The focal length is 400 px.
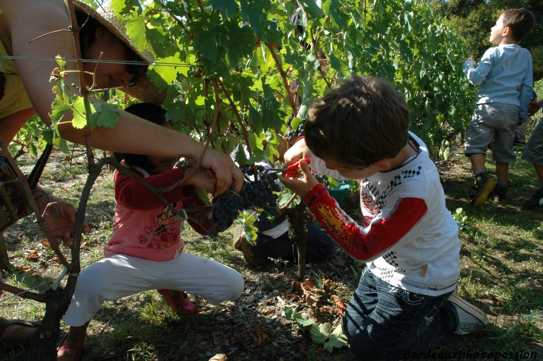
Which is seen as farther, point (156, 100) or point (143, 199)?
point (156, 100)

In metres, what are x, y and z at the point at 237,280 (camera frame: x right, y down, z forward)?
(-0.18, 0.54, 2.15)

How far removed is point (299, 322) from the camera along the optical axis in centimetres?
206

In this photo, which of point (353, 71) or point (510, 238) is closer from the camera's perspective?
point (353, 71)

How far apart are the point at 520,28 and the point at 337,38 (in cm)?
324

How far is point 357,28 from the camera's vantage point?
2.44 m

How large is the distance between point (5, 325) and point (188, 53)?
64.9 inches

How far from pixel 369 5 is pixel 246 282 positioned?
222cm

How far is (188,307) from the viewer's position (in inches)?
90.1

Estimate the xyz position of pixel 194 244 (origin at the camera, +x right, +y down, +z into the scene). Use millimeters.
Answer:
(-636, 525, 3301)

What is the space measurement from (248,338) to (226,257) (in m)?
1.01

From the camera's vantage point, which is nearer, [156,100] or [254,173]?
[254,173]

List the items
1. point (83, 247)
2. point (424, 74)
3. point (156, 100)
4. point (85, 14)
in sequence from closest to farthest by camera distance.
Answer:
point (85, 14) → point (156, 100) → point (83, 247) → point (424, 74)

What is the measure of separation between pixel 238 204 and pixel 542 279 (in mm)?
2365

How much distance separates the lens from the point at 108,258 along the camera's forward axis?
1959 millimetres

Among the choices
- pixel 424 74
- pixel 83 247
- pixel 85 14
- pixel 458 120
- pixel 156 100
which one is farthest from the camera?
pixel 458 120

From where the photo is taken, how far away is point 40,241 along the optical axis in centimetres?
341

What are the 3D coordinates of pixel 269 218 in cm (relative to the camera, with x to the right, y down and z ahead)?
(-1, 21, 228)

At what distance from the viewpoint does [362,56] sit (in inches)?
97.5

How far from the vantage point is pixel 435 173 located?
170 centimetres

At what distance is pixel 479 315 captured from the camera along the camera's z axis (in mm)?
2121

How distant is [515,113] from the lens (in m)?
4.48

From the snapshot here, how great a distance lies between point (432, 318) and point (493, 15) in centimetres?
2618
